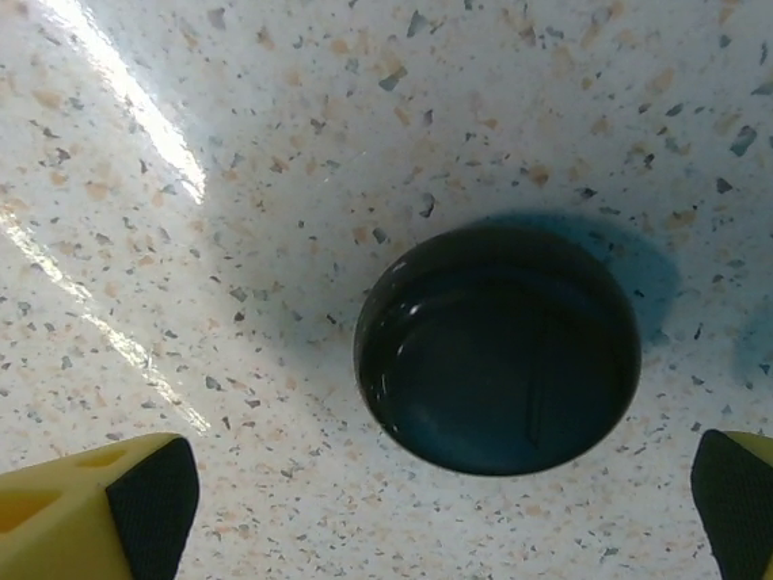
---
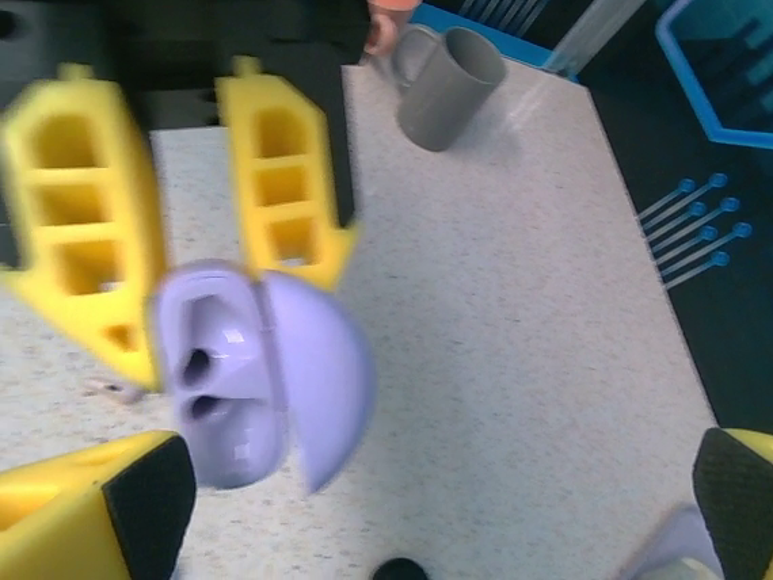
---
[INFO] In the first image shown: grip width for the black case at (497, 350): 48 millimeters
